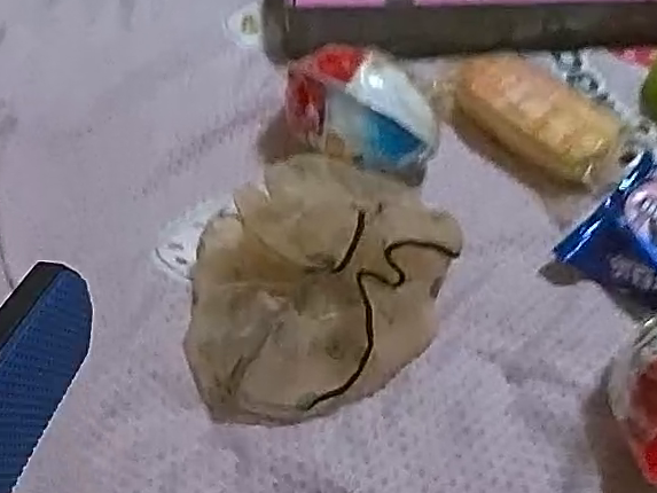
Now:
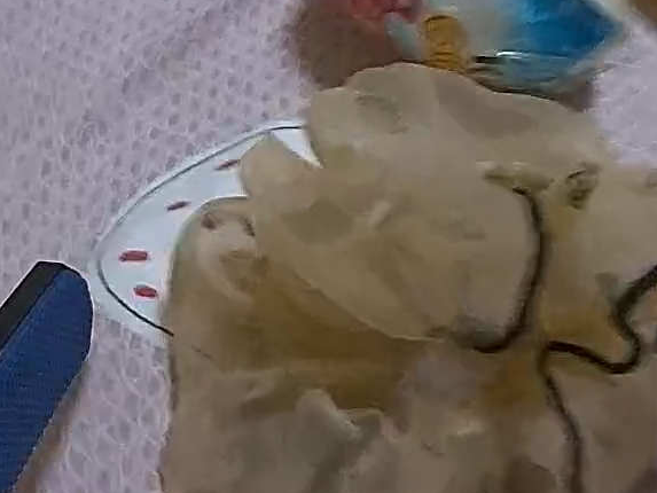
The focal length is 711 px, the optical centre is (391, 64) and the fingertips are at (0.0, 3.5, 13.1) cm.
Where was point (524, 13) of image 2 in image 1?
[375, 134]
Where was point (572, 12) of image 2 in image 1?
[400, 134]
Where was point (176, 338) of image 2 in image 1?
[201, 270]
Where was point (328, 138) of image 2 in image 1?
[274, 184]
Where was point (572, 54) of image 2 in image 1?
[400, 155]
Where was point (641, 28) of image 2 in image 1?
[458, 143]
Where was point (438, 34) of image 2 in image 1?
[332, 143]
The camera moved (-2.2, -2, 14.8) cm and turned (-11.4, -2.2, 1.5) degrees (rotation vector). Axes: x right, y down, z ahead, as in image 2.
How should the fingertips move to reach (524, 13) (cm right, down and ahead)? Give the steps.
Match in image 1: (375, 134)
Lens distortion: small
With the camera's turn undone = (375, 134) rotated by (11.4, 2.2, -1.5) degrees = (402, -8)
Disparity in x = 402 − 524 = -122 px
Pixels from centre = 402 − 391 = 11 px
Depth = (focal length × move right − pixels from centre × move ahead) / disparity = (711 × (-2.2) − 11 × 14.8) / (-122) = (-1564.2 − 162.8) / (-122) = -1727 / (-122) = 14.2 cm
Right of the camera = (x − centre x) × depth / focal length = (524 − 391) × 14.2 / 711 = 2.7 cm
Down from the camera = (y − centre y) × depth / focal length = (13 − 64) × 14.2 / 711 = -1.0 cm
Offset = (right, down, depth) − fingertips = (2.7, -1.0, 14.2) − (0.0, 3.5, 13.1) = (2.7, -4.5, 1.1) cm
If I closed now, would that point be between the fingertips? no
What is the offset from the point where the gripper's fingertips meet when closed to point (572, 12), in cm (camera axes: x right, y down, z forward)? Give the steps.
Match in image 1: (400, 134)
Lens distortion: small
With the camera's turn undone = (400, 134) rotated by (11.4, 2.2, -1.5) degrees = (427, -9)
Disparity in x = 427 − 572 = -145 px
Pixels from centre = 427 − 391 = 36 px
Depth = (focal length × move right − pixels from centre × move ahead) / disparity = (711 × (-2.2) − 36 × 14.8) / (-145) = (-1564.2 − 532.8) / (-145) = -2097 / (-145) = 14.5 cm
Right of the camera = (x − centre x) × depth / focal length = (572 − 391) × 14.5 / 711 = 3.7 cm
Down from the camera = (y − centre y) × depth / focal length = (12 − 64) × 14.5 / 711 = -1.1 cm
Offset = (right, down, depth) − fingertips = (3.7, -1.1, 14.5) − (0.0, 3.5, 13.1) = (3.7, -4.6, 1.4) cm
If I closed now, would that point be between the fingertips? no
